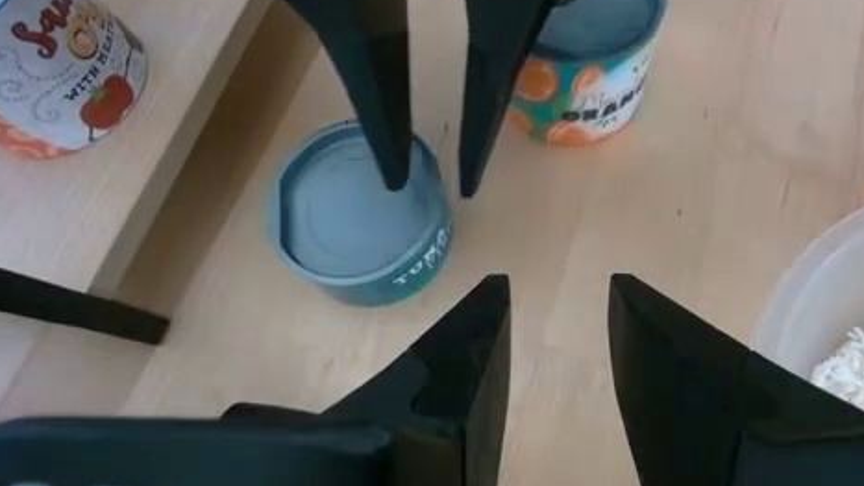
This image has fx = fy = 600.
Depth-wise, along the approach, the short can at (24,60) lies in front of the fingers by 8.6cm.
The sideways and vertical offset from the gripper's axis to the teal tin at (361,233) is 6.0cm left and 3.1cm down.
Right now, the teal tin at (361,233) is 11.9cm from the gripper tips.
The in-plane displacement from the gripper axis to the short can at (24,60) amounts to 15.5cm left and 3.2cm up.
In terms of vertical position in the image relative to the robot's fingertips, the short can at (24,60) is further up.
